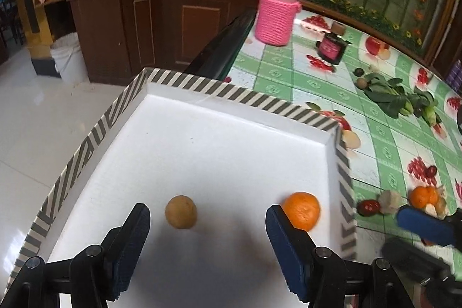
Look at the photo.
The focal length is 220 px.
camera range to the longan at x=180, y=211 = 14.9 cm
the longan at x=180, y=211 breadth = 2.3 cm
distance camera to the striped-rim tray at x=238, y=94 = 22.0 cm
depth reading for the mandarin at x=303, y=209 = 14.9 cm
